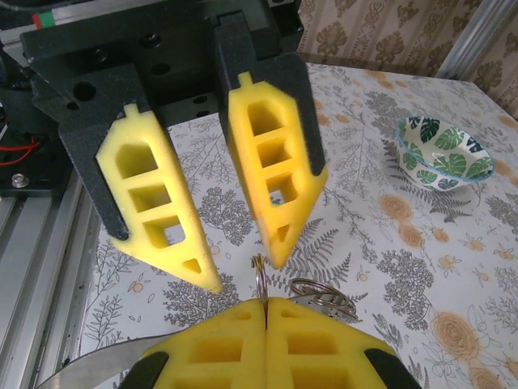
Starting from the centre of the picture, which direction leads toward the leaf-patterned bowl seen at (439,156), right or left? Format: JSON -> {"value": "right"}
To get the leaf-patterned bowl seen at (439,156) out of the picture by the longest sideways route, do I slide it left or right? Format: JSON -> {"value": "left"}
